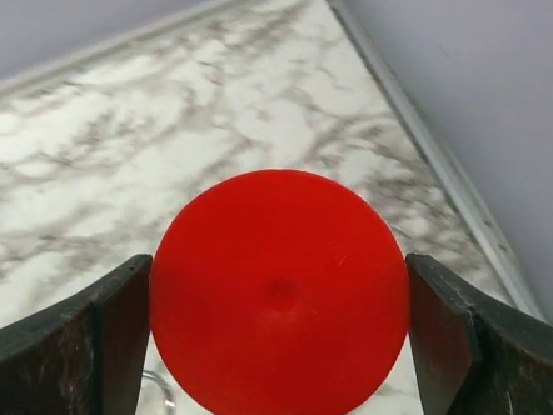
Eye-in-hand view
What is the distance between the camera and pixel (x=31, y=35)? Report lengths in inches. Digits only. 24.2
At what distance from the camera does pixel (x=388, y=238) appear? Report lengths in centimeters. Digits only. 13.9
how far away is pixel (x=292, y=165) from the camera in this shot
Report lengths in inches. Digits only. 22.5
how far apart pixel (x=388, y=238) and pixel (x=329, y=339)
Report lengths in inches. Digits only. 1.3
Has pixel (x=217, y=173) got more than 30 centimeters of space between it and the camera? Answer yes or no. yes
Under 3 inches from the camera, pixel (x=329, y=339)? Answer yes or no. no
